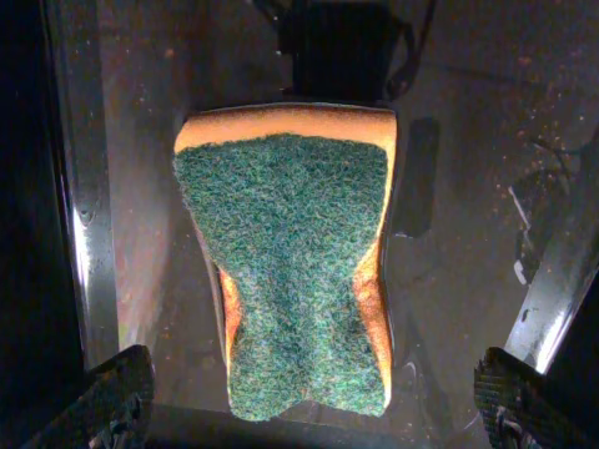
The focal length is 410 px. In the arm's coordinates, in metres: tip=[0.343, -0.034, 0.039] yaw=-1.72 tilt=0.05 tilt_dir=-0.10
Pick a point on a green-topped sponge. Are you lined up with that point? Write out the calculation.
Green-topped sponge: at (292, 250)
Spot straight below the gripper: (312, 329)
Offset right in the picture ≈ -0.006 m
Offset up in the picture ≈ 0.024 m
Picture right, in the arm's axes = (cos(yaw), sin(yaw)) = (cos(-1.72), sin(-1.72)) = (-0.149, -0.989)
Picture up, in the arm's axes = (-sin(yaw), cos(yaw)) = (0.989, -0.149)
Move = offset right × picture right + offset up × picture up = -0.006 × (-0.149, -0.989) + 0.024 × (0.989, -0.149) = (0.025, 0.002) m
Target = tip + move = (0.343, -0.034) + (0.025, 0.002) = (0.368, -0.032) m
Distance to move = √(0.025² + 0.002²) = 0.025 m
Lined up (within 0.02 m)? 0.025 ≥ 0.02, so no
